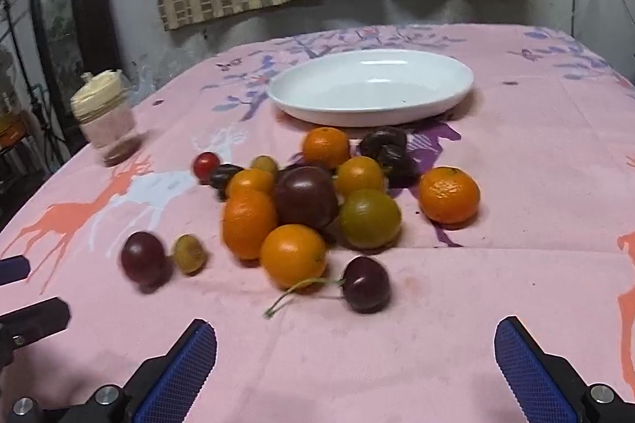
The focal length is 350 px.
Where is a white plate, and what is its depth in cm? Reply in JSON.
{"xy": [375, 87], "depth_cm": 44.2}
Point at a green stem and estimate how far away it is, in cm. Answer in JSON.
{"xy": [312, 281], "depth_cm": 18.9}
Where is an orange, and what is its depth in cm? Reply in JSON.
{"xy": [447, 192], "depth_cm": 22.2}
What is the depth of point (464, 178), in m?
0.225
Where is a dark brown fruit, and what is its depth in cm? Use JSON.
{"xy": [303, 192], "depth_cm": 20.6}
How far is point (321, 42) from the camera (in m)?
0.707
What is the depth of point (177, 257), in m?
0.220
